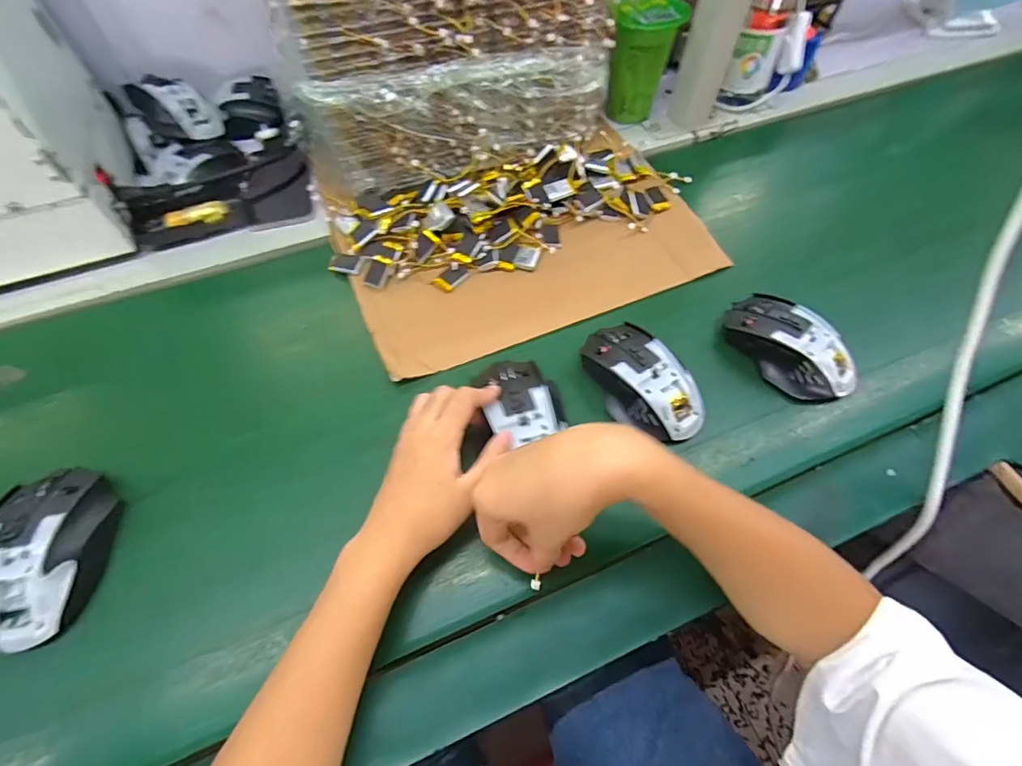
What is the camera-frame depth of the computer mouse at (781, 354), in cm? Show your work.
Opposite edges: (746, 297), (844, 397)
Actual span across the view ≈ 12.3 cm
Span in the image = √((844 − 746)² + (397 − 297)²) = 140 px
Focal length ≈ 470 px
Depth = focal length × actual span ÷ span in the image = 470 × 12.3 ÷ 140 = 41.3 cm
